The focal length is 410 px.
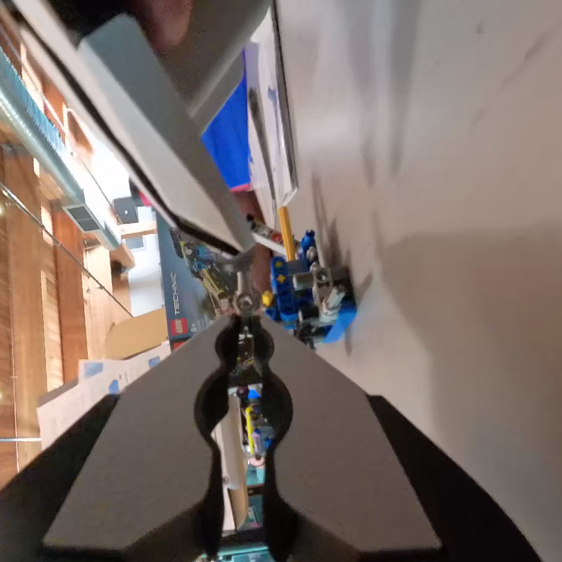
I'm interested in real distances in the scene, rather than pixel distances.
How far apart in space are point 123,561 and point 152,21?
0.388ft

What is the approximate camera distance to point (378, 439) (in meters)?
0.08

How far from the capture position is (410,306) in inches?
4.91

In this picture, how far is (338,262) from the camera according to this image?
0.20 meters

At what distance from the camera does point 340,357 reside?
0.738 ft

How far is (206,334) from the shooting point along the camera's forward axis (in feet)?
0.39

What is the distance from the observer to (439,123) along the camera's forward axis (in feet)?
0.34

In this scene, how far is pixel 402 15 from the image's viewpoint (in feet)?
0.39

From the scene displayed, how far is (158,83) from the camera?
10.9 cm

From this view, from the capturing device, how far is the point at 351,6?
0.507 ft

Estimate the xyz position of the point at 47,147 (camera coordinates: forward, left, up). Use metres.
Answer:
(4.738, 2.657, 1.419)

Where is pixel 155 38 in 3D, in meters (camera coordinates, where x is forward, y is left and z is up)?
(0.113, 0.032, 0.058)

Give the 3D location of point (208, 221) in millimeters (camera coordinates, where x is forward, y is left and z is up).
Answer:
(127, 23, 16)
